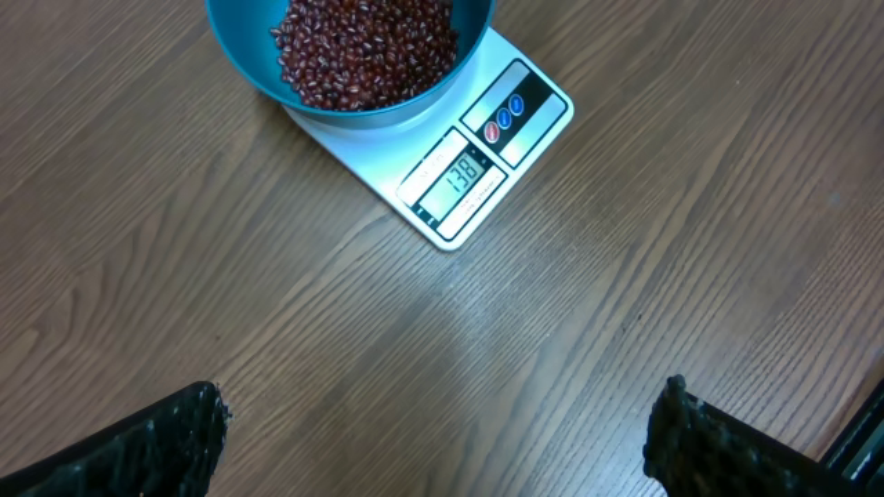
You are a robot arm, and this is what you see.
With respect to the fingers, the bowl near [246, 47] is located on the left.
With respect to the fingers, the display is located on the right.
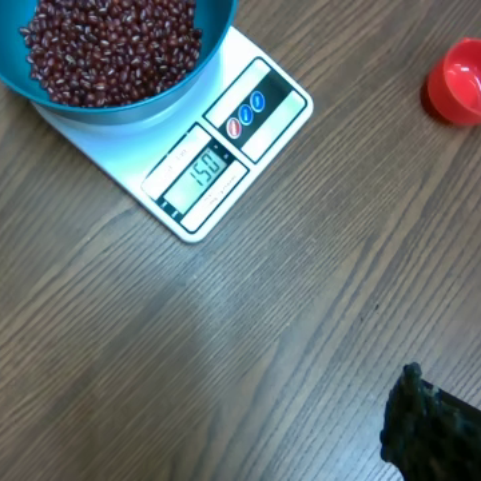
With respect to the fingers, the scoop near [477, 74] is located on the right.
With respect to the fingers, the display is located on the right.
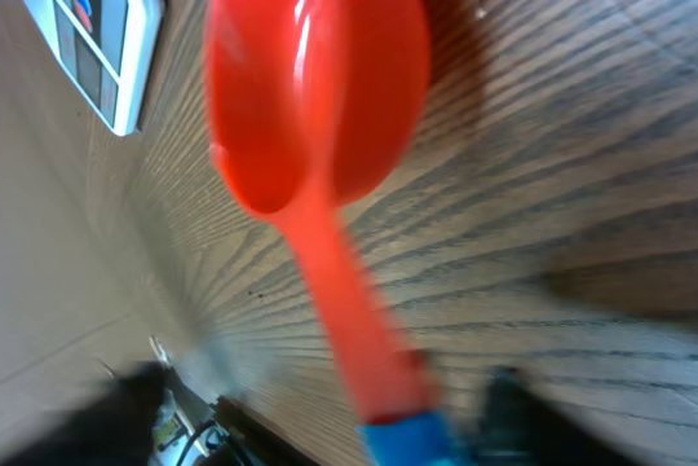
With respect to the fingers, the scale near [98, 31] is located on the left.
